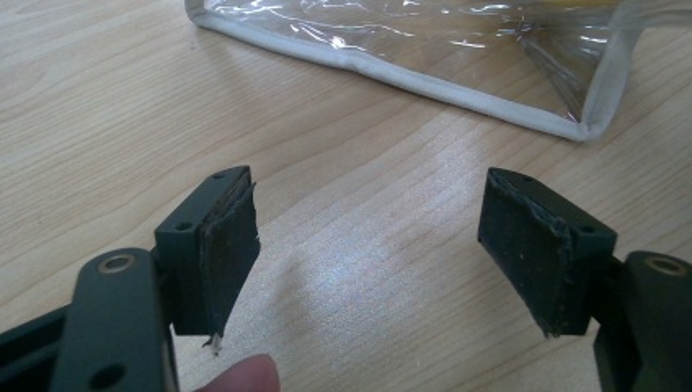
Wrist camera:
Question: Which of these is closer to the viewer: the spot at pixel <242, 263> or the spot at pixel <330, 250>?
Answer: the spot at pixel <242, 263>

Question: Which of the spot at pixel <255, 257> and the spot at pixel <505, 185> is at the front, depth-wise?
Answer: the spot at pixel <505, 185>

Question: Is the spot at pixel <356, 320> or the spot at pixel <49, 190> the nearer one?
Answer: the spot at pixel <356, 320>

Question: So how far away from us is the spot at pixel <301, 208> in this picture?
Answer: approximately 5.6in

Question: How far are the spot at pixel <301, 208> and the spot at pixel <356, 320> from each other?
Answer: approximately 1.9in

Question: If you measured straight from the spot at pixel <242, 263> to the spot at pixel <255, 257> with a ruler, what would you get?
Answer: approximately 0.8in

